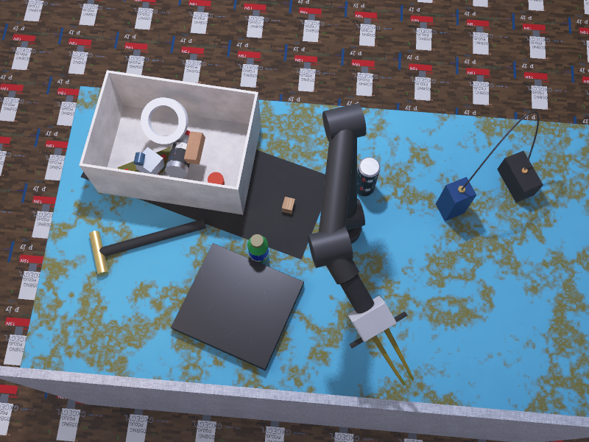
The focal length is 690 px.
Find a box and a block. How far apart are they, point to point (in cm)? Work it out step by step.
Box: at (194, 147), depth ≈ 167.8 cm
Block: at (151, 163), depth ≈ 170.4 cm
Difference in the image plane ≈ 11.6 cm
Depth difference = 170.4 - 167.8 = 2.6 cm
Straight-line distance = √(difference in the image plane² + depth difference²) = √(11.6² + 2.6²) = 11.9 cm
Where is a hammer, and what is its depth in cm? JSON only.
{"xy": [136, 242], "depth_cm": 171.3}
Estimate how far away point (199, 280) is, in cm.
167.9
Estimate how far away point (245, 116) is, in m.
1.809
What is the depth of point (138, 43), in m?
2.659
